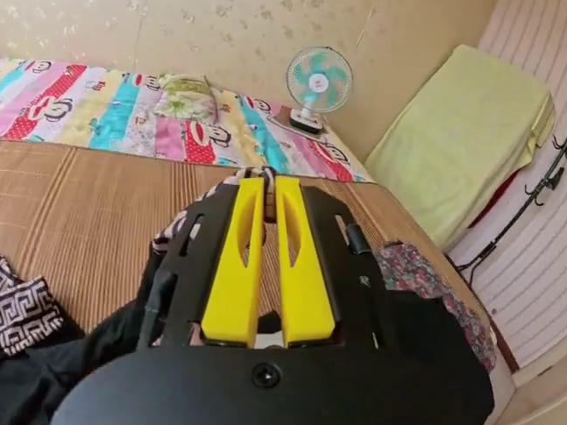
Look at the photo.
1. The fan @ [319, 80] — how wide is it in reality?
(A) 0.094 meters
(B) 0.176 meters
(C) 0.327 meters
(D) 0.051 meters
(C) 0.327 meters
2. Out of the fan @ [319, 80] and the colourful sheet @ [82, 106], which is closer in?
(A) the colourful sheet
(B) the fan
(A) the colourful sheet
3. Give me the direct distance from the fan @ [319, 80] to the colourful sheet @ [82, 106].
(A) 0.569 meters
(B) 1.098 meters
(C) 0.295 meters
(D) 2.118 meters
(B) 1.098 meters
